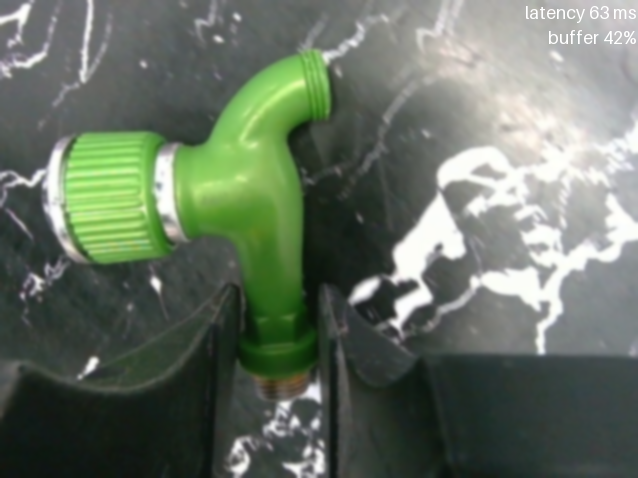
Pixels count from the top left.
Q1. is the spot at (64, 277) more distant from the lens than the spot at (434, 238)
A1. Yes

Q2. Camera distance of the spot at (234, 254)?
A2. About 158 millimetres

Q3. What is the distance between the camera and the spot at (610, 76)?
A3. About 119 millimetres

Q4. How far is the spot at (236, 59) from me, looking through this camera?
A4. About 140 millimetres

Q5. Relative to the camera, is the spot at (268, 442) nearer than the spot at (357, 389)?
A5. No

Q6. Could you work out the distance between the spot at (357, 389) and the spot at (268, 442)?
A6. About 119 millimetres

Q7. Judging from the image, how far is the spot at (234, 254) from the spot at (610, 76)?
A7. About 126 millimetres

